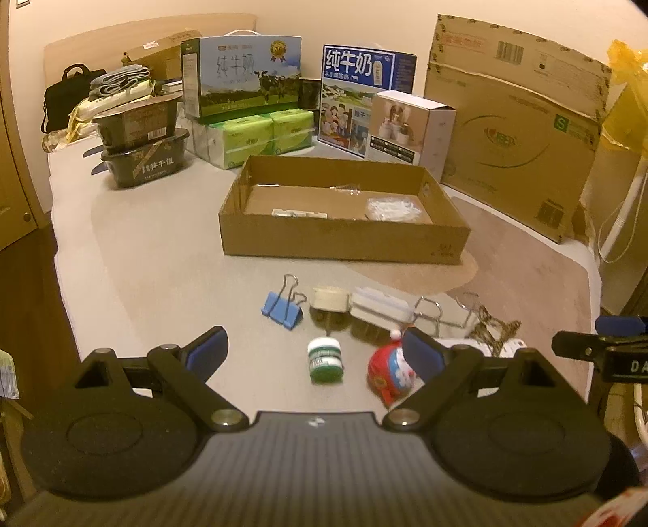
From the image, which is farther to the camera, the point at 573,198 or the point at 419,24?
the point at 419,24

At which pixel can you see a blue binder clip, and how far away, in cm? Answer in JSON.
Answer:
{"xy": [282, 310], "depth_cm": 31.1}

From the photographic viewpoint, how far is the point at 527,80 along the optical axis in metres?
0.39

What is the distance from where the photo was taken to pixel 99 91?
796 millimetres

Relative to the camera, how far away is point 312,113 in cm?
69.7

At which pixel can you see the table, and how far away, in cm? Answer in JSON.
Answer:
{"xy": [162, 259], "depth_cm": 37.5}

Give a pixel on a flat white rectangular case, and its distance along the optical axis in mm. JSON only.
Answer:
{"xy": [379, 308], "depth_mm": 274}

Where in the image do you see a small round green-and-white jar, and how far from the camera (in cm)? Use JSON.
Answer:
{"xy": [325, 360], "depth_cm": 25.0}

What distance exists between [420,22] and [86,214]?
1340 mm

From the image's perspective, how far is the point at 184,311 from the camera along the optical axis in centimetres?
31.3

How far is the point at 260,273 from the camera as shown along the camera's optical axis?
1.216ft

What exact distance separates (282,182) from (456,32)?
493 millimetres

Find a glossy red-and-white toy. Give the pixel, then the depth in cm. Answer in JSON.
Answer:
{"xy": [387, 375], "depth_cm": 23.3}

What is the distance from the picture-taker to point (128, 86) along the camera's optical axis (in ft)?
2.86

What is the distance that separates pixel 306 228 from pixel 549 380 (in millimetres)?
318

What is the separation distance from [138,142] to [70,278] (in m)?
0.32

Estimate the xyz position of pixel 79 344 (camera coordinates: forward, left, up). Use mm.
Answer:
(256, 271, -100)

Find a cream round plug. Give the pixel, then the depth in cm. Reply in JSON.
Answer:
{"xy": [330, 299], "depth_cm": 29.3}

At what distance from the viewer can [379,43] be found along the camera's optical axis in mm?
1108

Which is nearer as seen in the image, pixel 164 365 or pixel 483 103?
pixel 164 365

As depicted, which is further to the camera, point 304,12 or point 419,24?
point 304,12

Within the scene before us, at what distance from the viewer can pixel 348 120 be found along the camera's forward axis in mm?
689

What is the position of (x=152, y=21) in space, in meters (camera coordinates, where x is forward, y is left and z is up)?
(1.047, 0.868, 1.244)
